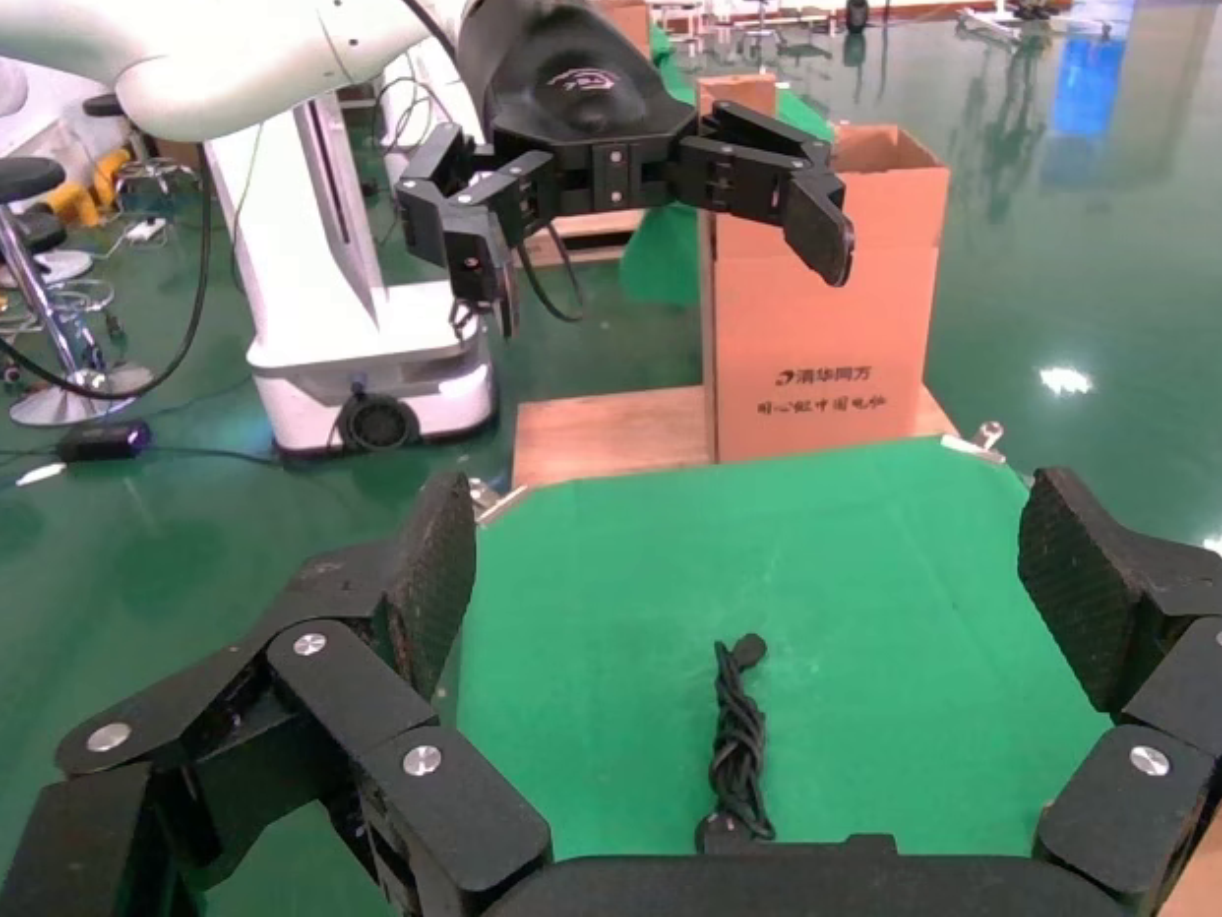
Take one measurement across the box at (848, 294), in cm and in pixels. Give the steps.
Real size ≈ 42.0 cm
Edges: (703, 294), (931, 294)
Size in pixels = 931 - 703 = 228 px
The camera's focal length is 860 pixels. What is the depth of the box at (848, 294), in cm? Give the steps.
Distance from the camera = focal length · real size / size in pixels = 860 · 42.0 / 228 = 158.4 cm
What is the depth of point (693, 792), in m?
0.633
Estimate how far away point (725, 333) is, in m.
1.603
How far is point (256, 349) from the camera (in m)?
2.212
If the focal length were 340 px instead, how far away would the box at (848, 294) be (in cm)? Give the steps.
Distance from the camera = focal length · real size / size in pixels = 340 · 42.0 / 228 = 62.6 cm
